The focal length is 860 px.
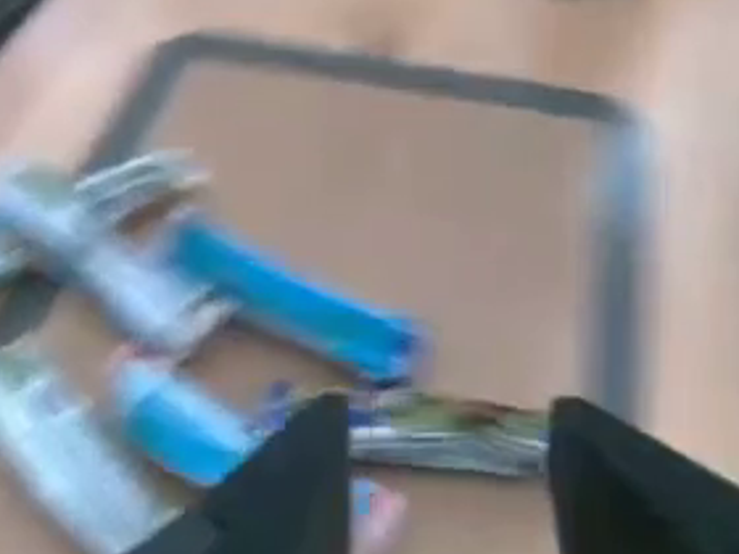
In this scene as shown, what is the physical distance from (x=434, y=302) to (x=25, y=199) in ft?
0.635

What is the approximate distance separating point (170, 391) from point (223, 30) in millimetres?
279

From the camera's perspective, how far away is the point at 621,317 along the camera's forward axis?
1.325 ft

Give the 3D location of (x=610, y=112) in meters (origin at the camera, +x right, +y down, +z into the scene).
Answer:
(0.141, -0.096, 0.498)

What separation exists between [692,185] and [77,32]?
0.377 meters

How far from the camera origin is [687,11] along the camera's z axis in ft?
1.854

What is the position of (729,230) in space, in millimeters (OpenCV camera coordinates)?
(187, -24, 442)

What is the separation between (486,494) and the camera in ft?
1.127

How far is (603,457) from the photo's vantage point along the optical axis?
8.6cm

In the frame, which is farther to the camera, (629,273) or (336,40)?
(336,40)

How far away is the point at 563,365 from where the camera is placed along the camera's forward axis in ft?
1.267

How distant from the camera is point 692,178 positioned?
467mm

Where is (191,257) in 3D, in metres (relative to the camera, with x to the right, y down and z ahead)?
(-0.081, -0.009, 0.387)

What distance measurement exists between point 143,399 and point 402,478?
109mm

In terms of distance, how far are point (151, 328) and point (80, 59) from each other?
0.229m

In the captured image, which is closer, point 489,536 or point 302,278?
point 489,536

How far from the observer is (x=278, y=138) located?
18.66 inches

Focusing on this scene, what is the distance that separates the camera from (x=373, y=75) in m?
0.512

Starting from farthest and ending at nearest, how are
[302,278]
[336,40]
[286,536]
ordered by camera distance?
[336,40] → [302,278] → [286,536]

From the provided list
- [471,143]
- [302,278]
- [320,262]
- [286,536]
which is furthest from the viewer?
[471,143]

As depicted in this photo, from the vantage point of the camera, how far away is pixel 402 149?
0.473 m

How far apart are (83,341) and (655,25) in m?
0.406

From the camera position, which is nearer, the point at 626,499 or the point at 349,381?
the point at 626,499
